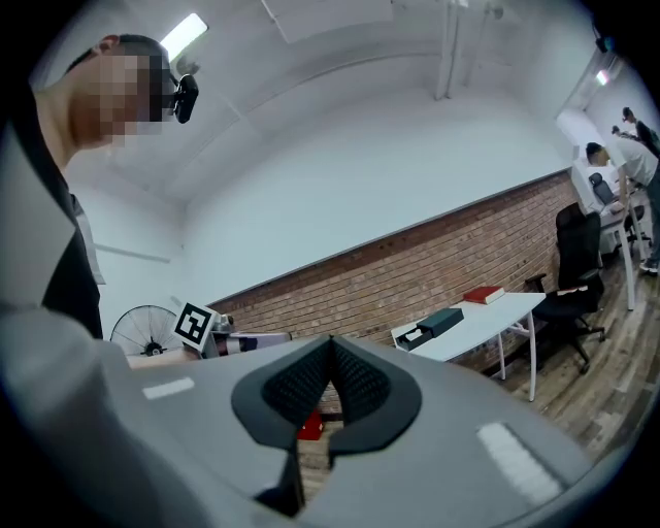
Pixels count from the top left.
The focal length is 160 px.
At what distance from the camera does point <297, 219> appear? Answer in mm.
1273 millimeters
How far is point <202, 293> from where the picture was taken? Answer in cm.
151.1 centimeters
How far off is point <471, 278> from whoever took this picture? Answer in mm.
968 millimeters
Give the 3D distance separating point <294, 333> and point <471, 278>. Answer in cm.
153.8 centimeters
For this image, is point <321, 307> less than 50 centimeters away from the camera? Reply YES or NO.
NO
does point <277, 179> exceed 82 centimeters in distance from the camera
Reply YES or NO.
YES
